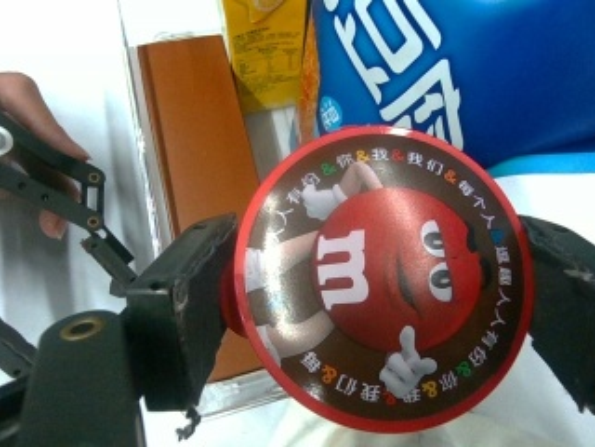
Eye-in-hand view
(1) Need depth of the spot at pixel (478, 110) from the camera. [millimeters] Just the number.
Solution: 107
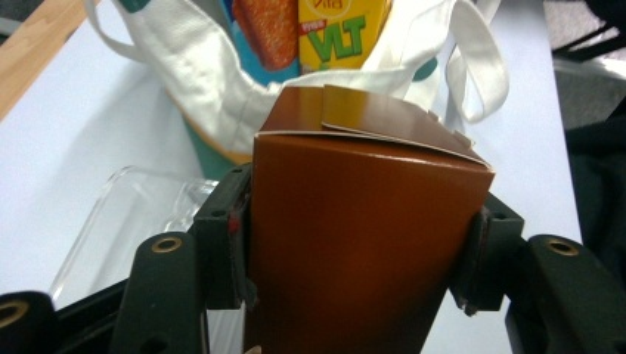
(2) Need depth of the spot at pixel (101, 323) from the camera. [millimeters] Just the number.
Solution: 65
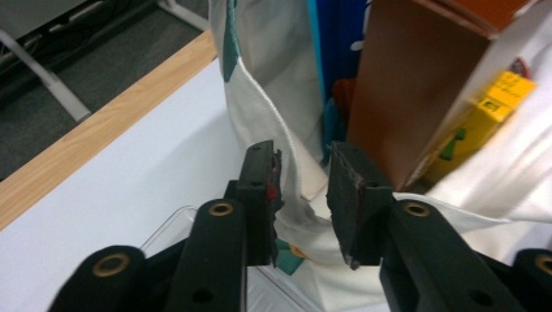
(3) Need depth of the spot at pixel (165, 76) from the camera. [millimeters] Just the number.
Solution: 415
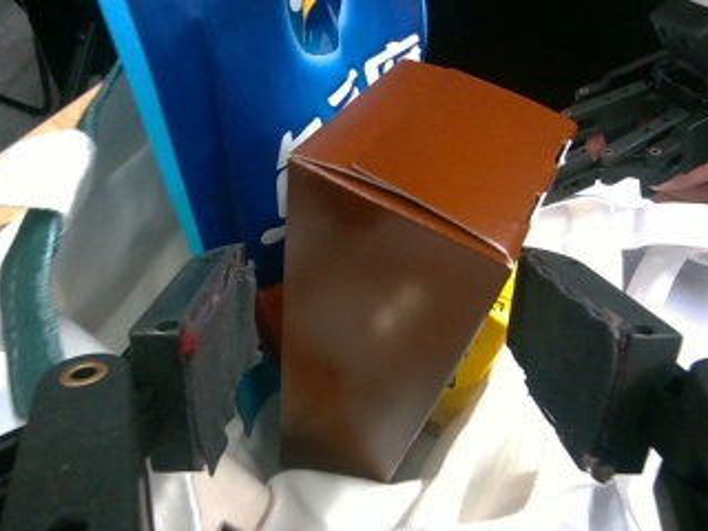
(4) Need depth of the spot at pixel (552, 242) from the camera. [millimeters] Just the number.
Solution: 301
